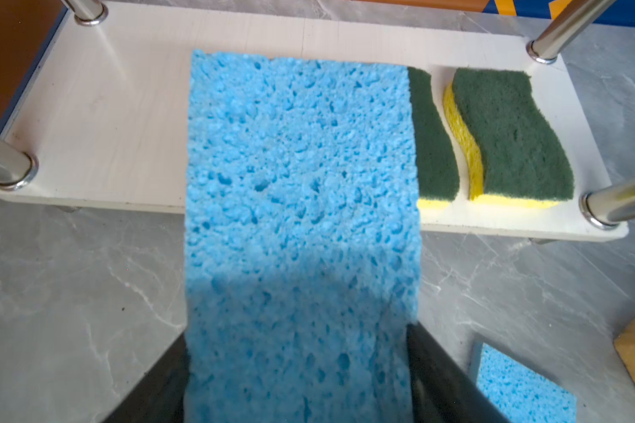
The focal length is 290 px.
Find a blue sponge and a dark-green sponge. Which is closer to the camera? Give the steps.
Blue sponge: pixel (305, 239), depth ≈ 8.8 cm
Dark-green sponge: pixel (437, 165), depth ≈ 21.3 cm
Compare the depths: 8.8 < 21.3
Closer: blue sponge
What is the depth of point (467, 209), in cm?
22.7
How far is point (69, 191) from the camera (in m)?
0.218
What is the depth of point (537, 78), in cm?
28.5
